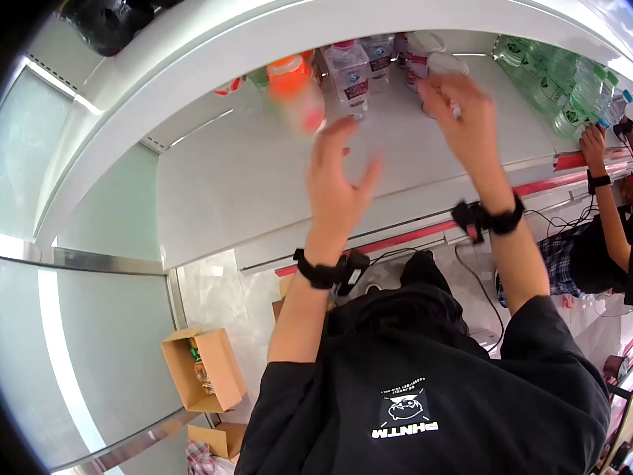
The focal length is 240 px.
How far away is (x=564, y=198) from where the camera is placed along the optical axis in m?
1.078

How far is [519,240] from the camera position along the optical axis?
0.241 meters

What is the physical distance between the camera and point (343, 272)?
0.333m

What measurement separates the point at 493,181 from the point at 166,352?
192.9cm

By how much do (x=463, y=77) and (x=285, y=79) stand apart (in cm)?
25.8

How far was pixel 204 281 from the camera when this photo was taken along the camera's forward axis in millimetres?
1811

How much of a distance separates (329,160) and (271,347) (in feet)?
0.921

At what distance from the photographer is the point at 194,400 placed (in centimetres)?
141.0

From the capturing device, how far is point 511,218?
23.0 centimetres

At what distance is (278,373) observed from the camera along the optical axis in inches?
12.92

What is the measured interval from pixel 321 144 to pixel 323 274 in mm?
165

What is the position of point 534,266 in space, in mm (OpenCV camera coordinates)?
(307, 39, 240)

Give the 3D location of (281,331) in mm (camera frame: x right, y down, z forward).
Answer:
(-54, 139, 342)

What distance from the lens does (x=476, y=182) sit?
0.232 m

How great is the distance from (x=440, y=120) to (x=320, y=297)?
0.278 m

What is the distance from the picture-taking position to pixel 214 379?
1.232 meters

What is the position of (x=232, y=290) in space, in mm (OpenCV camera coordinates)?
(-633, 390, 1713)
